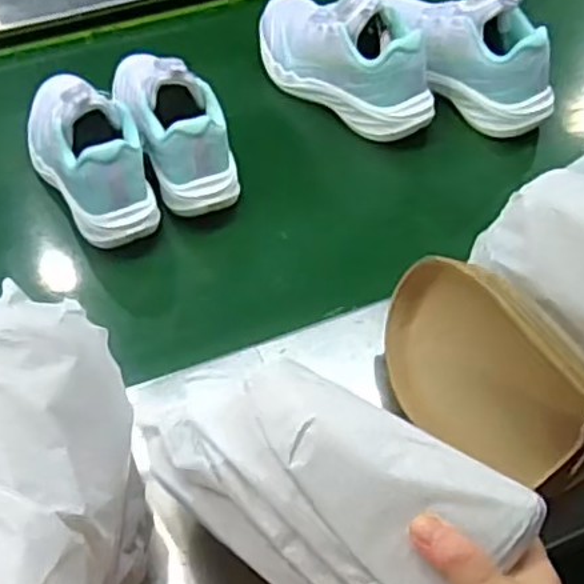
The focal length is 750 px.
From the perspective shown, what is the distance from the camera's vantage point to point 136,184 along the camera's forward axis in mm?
682

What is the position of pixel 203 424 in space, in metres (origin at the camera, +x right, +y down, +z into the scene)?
(-0.050, 0.075, 0.413)

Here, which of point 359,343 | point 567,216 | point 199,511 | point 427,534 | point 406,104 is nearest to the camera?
point 427,534

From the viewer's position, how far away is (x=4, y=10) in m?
0.939

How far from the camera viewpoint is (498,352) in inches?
21.33

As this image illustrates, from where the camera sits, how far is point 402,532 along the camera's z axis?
36.6cm

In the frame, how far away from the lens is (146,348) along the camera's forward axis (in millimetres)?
637

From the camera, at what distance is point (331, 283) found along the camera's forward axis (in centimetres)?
68.8

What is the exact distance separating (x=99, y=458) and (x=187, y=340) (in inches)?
11.04

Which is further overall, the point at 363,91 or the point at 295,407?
the point at 363,91

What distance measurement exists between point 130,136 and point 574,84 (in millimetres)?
1090

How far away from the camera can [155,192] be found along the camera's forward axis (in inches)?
28.60

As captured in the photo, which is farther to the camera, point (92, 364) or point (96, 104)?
point (96, 104)

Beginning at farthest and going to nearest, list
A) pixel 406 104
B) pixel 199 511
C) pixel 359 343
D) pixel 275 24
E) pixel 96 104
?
pixel 275 24, pixel 406 104, pixel 96 104, pixel 359 343, pixel 199 511

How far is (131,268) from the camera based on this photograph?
0.693 metres

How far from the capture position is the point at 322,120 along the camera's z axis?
850 mm

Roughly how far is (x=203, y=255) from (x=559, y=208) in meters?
0.321

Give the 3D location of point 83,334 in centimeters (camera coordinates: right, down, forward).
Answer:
(-11.6, 2.4, 41.2)

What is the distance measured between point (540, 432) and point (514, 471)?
3.2 cm

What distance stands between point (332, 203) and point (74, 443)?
1.470 ft

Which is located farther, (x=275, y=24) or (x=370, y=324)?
(x=275, y=24)

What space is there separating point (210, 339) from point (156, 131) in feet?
0.651

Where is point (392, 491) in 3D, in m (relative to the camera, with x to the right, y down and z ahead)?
(0.051, 0.102, 0.374)
